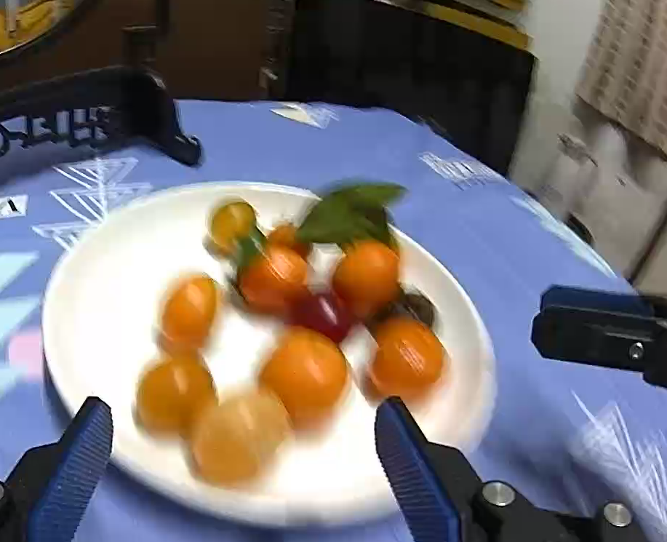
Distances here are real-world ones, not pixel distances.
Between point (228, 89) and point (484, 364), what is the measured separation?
3.597ft

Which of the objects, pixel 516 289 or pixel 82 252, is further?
pixel 516 289

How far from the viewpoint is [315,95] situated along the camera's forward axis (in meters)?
1.169

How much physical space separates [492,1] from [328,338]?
62.05 inches

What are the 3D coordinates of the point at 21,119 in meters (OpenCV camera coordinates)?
(-0.264, -0.139, 0.304)

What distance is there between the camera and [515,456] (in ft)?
0.797

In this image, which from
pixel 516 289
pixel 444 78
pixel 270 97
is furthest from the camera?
pixel 444 78

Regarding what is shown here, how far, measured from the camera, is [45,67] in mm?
844

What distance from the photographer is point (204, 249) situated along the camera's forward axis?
0.303 meters

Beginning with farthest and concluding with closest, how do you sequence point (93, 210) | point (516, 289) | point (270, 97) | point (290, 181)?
point (270, 97) → point (290, 181) → point (516, 289) → point (93, 210)

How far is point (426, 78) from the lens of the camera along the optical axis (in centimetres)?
128.2

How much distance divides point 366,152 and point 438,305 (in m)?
0.308

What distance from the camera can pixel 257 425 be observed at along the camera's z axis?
17.1cm

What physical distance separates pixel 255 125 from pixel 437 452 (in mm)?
526

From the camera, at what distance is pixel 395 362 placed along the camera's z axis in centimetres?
22.7

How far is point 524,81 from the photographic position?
1.454 meters

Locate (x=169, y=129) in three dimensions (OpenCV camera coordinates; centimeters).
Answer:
(-16.3, -14.7, 42.1)

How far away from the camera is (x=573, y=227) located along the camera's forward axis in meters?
1.420

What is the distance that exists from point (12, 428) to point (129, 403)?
6.4cm

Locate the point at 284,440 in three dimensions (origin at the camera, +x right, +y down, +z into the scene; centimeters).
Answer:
(-1.9, 7.2, 17.9)

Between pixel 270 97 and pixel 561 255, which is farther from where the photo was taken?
pixel 270 97

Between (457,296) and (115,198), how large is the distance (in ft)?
0.939
